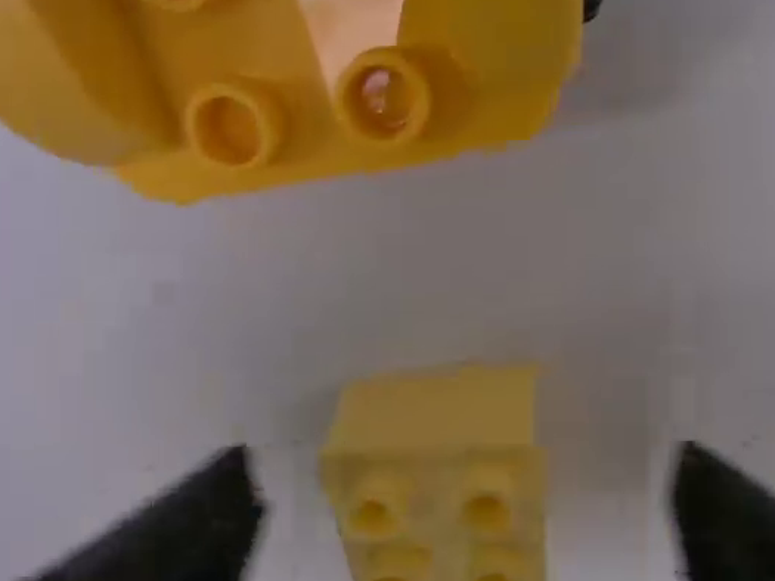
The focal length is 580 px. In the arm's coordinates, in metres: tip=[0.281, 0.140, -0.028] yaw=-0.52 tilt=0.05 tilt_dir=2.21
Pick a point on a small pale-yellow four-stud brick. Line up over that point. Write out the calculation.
Small pale-yellow four-stud brick: pixel (437, 496)
Where the gripper would land: (465, 476)
Gap right in the picture: about -0.003 m
Gap up in the picture: about 0.007 m (measured parallel to the ground, though from here the point appears below the landing spot)
Picture right, in the arm's axes = (cos(yaw), sin(yaw)) = (cos(-0.52), sin(-0.52)) = (0.868, -0.497)
Picture up, in the arm's axes = (-sin(yaw), cos(yaw)) = (0.497, 0.868)
Move = gap right * picture right + gap up * picture up = -0.003 * (0.868, -0.497) + 0.007 * (0.497, 0.868) = (0.001, 0.008) m
New position = tip + move = (0.281, 0.140) + (0.001, 0.008) = (0.282, 0.148) m
Length of the move = sqrt(0.001^2 + 0.008^2) = 0.008 m
Lined up before the move (within 0.02 m)? 0.008 < 0.02, so yes
